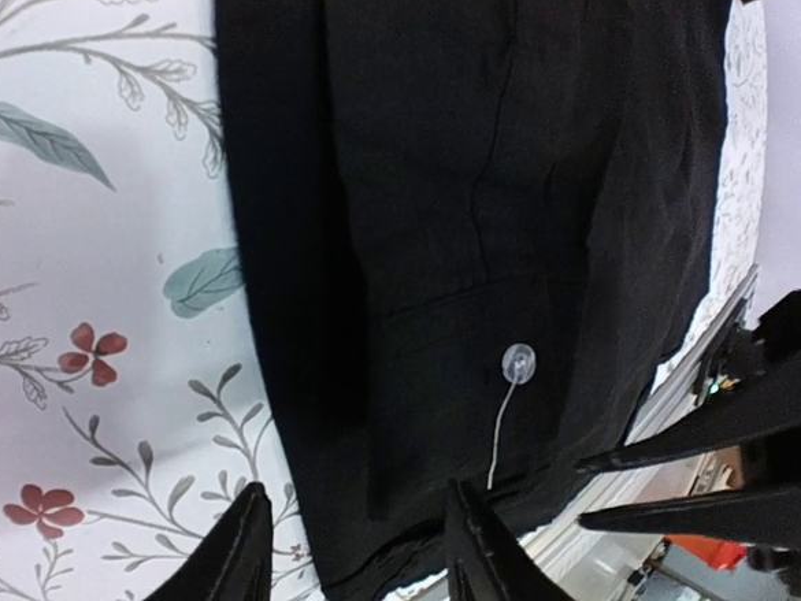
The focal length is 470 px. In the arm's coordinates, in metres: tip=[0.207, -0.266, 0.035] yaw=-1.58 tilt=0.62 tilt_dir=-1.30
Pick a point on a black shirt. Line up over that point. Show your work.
Black shirt: at (477, 129)
Spot straight below the gripper: (293, 432)
Gap right in the image: about 0.052 m
Gap up in the image: about 0.077 m
Image right, in the arm's axes = (cos(yaw), sin(yaw)) = (cos(-1.58), sin(-1.58)) = (-0.009, -1.000)
Image up, in the arm's axes = (-sin(yaw), cos(yaw)) = (1.000, -0.009)
Move = gap right * image right + gap up * image up = 0.052 * (-0.009, -1.000) + 0.077 * (1.000, -0.009) = (0.077, -0.053) m
Goal = tip + move = (0.207, -0.266) + (0.077, -0.053) = (0.284, -0.319) m
Length of the move = sqrt(0.077^2 + (-0.053)^2) = 0.093 m
Lined up before moving (within 0.02 m)? 0.093 >= 0.02, so no
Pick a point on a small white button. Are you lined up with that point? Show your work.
Small white button: at (519, 357)
Spot straight below the gripper: (293, 432)
Gap right in the image: about 0.078 m
Gap up in the image: about 0.004 m
Image right, in the arm's axes = (cos(yaw), sin(yaw)) = (cos(-1.58), sin(-1.58)) = (-0.009, -1.000)
Image up, in the arm's axes = (-sin(yaw), cos(yaw)) = (1.000, -0.009)
Move = gap right * image right + gap up * image up = 0.078 * (-0.009, -1.000) + 0.004 * (1.000, -0.009) = (0.003, -0.078) m
Goal = tip + move = (0.207, -0.266) + (0.003, -0.078) = (0.210, -0.344) m
Length of the move = sqrt(0.003^2 + (-0.078)^2) = 0.078 m
Lined up (within 0.02 m)? 0.078 >= 0.02, so no
